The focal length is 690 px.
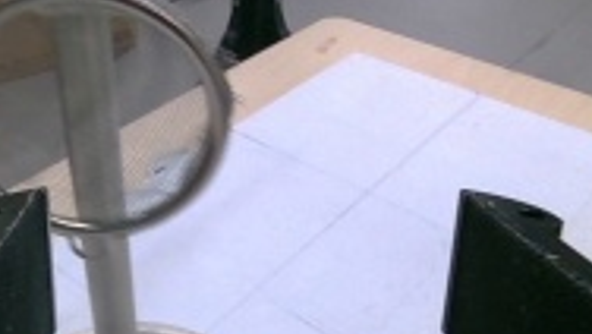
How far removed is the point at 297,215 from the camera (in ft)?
1.594

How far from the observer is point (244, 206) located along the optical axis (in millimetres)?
488

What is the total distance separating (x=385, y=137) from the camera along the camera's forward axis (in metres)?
0.581

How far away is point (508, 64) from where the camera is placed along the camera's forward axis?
7.143ft

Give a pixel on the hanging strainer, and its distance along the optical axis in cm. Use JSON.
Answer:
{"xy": [80, 111], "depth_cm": 21.7}

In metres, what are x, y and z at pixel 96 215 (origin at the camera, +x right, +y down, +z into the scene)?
(-0.072, 0.017, 0.237)

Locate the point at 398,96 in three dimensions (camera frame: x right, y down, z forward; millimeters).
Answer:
(88, -63, 640)

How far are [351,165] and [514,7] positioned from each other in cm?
219.7

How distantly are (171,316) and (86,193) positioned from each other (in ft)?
0.592

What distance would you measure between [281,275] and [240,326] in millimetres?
51

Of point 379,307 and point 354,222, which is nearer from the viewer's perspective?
point 379,307

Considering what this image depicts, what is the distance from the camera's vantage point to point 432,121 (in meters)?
0.610

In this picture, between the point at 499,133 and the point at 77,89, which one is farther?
the point at 499,133

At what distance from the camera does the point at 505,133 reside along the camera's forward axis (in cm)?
60.0

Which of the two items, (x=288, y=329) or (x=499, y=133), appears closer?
(x=288, y=329)

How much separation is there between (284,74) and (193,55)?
1.556 ft

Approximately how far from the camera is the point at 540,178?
0.552m

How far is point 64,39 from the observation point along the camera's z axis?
20.4cm
